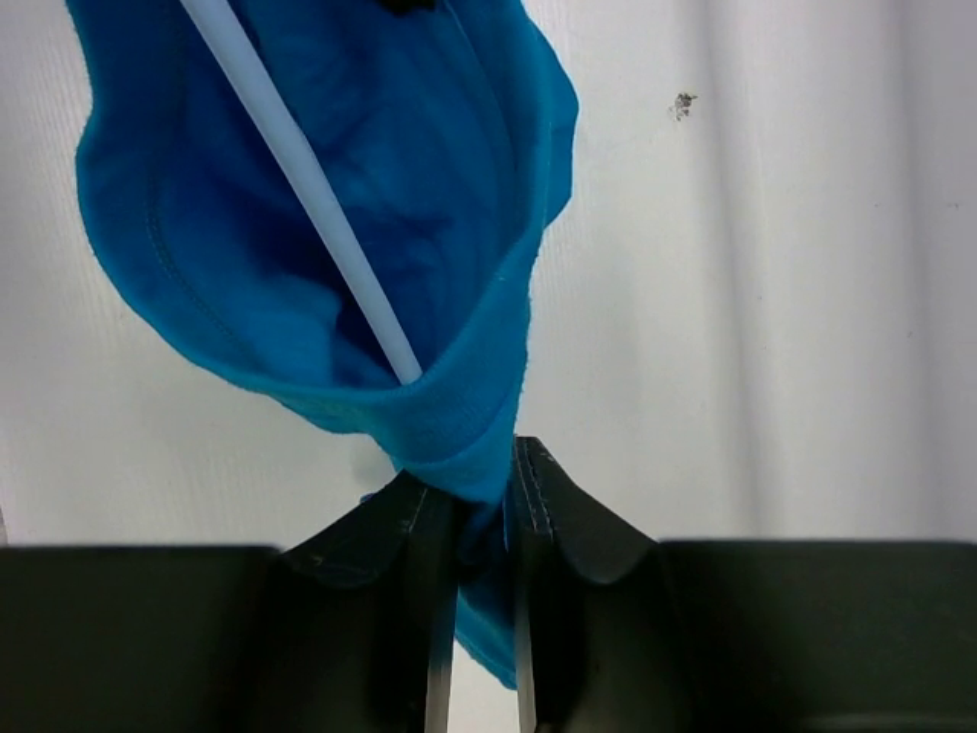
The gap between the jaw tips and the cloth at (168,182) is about 0.10m.
